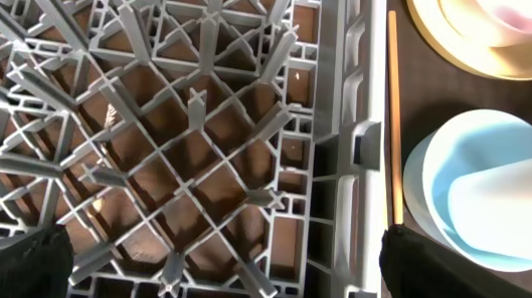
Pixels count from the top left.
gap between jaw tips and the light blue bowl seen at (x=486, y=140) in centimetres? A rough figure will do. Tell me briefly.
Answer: Something like 28 cm.
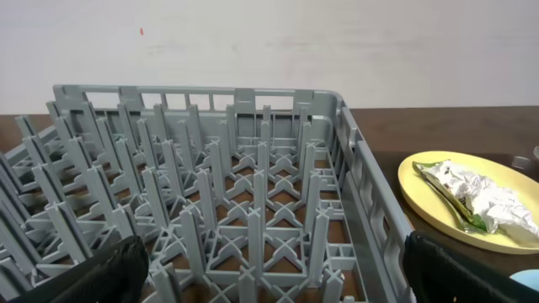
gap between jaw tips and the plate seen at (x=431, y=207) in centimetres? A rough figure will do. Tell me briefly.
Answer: Something like 32 cm.
